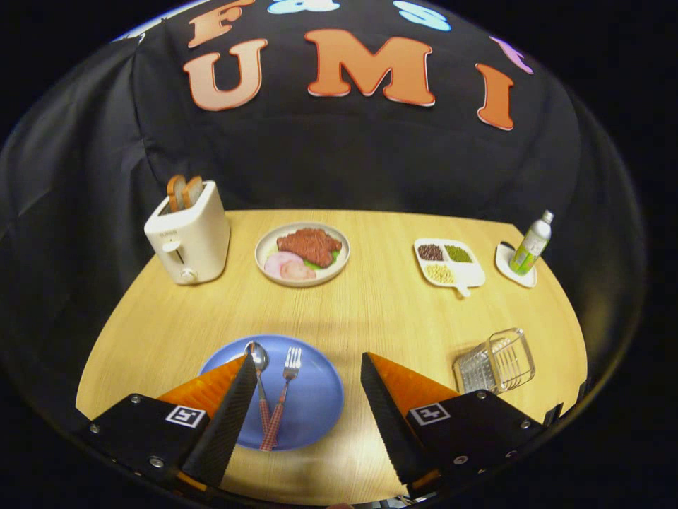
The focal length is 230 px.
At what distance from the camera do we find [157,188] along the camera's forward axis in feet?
2.143

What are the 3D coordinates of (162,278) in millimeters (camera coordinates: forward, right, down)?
(448, -434, 64)

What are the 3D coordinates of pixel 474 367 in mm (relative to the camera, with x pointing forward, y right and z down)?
(256, 205, 181)

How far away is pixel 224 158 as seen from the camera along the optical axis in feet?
2.006

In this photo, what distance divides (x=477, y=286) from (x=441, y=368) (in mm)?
234

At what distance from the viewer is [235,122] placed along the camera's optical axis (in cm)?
52.6

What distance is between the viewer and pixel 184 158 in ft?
1.957

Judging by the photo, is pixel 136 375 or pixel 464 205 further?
pixel 464 205

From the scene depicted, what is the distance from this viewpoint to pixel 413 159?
60.0 centimetres

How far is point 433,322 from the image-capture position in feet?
1.207

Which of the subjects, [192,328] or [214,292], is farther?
[214,292]

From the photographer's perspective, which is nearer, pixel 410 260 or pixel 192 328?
pixel 192 328

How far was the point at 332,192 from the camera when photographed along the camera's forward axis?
2.295ft

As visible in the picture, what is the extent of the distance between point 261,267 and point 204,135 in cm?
54.3

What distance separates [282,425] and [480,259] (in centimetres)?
57.5

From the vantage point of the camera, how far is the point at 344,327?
0.367m

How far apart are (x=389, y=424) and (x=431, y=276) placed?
41.8 cm
